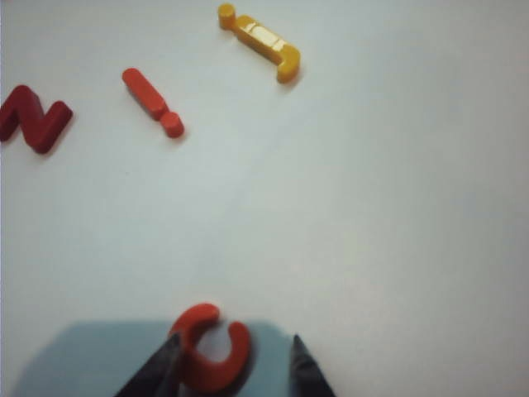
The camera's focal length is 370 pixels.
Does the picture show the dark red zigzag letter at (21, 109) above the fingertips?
Yep.
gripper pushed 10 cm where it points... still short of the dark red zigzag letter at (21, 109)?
nope
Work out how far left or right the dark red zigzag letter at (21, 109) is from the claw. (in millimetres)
Should be 81 mm to the left.
